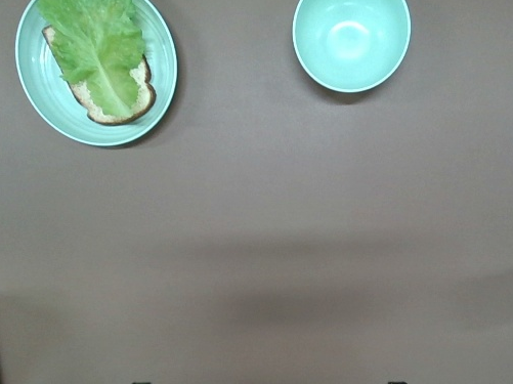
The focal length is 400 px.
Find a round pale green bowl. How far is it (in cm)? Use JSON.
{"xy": [350, 34], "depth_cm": 49.0}
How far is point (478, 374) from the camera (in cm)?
59.4
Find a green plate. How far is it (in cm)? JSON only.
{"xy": [50, 95], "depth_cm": 50.5}
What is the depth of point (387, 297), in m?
0.570
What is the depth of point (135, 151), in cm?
53.0
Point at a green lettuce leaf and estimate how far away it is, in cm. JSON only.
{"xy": [98, 46], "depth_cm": 47.0}
